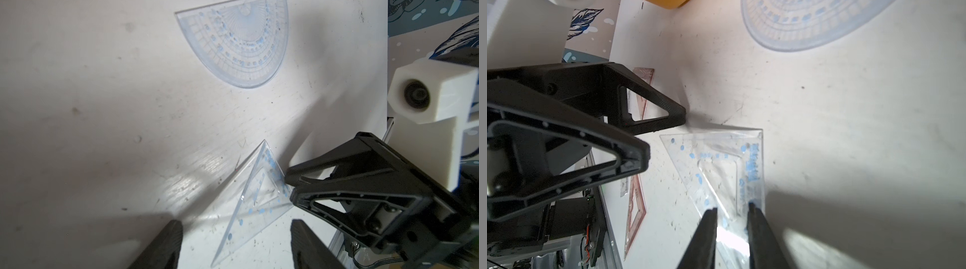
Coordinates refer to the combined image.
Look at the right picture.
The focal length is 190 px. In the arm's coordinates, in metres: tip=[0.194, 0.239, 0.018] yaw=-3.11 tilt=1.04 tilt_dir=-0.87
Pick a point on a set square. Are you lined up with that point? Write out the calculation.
Set square: at (752, 173)
Spot straight below the gripper: (748, 214)
Offset right in the picture ≈ 0.005 m
Offset up in the picture ≈ 0.020 m
Picture right, in the arm's axes = (cos(yaw), sin(yaw)) = (cos(-3.11), sin(-3.11)) = (-1.000, -0.032)
Picture up, in the arm's axes = (-sin(yaw), cos(yaw)) = (0.032, -1.000)
Move = offset right · picture right + offset up · picture up = 0.005 · (-1.000, -0.032) + 0.020 · (0.032, -1.000) = (-0.004, -0.020) m
Target = tip + move = (0.194, 0.239) + (-0.004, -0.020) = (0.190, 0.219) m
Length of the move = √((-0.004)² + (-0.020)²) = 0.02040 m
Lined up (within 0.02 m)? 0.02040 ≥ 0.02, so no
